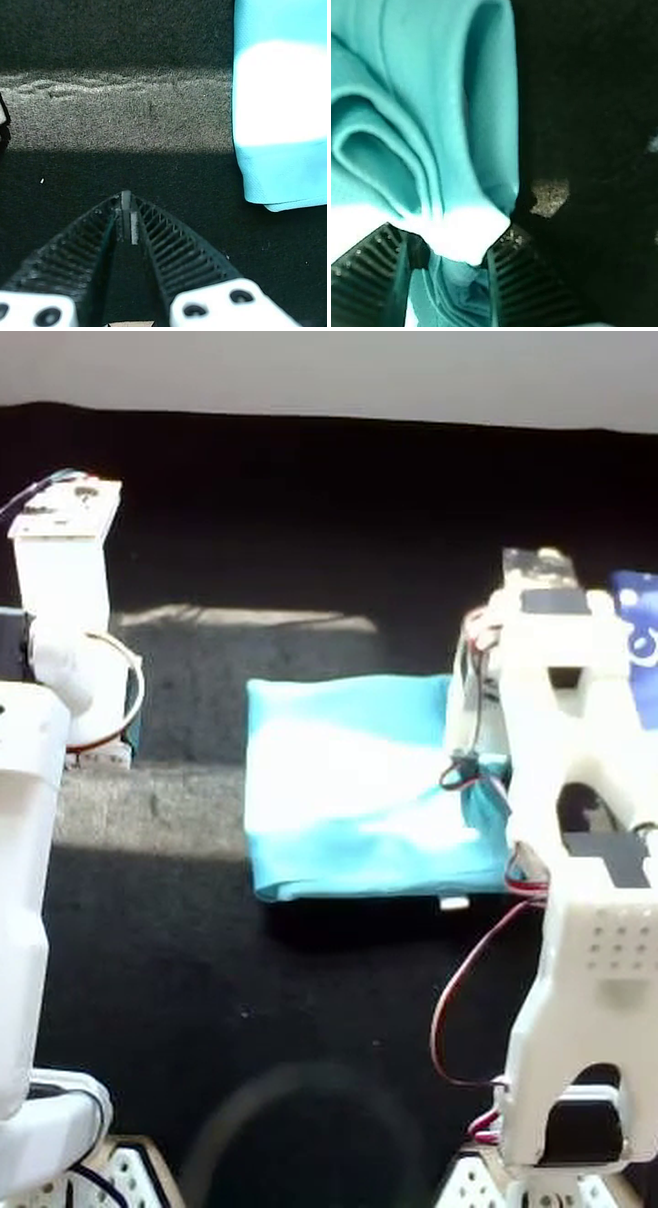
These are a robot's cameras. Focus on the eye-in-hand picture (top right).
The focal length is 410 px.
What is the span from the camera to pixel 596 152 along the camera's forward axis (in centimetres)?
12.2

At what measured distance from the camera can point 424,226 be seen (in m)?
0.10

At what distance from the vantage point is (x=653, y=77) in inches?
4.39

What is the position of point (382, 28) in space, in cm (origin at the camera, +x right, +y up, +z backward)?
(-2.5, 3.1, -9.1)

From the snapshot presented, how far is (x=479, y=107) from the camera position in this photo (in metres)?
0.10

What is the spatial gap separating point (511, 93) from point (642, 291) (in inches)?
3.55

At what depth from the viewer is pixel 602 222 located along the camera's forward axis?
0.440 feet

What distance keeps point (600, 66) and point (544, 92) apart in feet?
0.05

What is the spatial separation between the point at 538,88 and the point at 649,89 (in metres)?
0.03

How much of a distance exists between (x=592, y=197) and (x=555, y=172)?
14mm

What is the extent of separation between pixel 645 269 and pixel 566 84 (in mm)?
71

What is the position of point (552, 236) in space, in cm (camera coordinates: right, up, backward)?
(1.8, -2.4, -13.7)

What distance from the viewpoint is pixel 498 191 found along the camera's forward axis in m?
0.11

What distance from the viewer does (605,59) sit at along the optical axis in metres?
0.11

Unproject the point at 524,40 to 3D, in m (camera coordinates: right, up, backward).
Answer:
(0.008, 0.031, -0.106)

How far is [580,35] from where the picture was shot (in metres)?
0.11

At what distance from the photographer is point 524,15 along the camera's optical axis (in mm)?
103

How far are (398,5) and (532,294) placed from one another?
70 mm
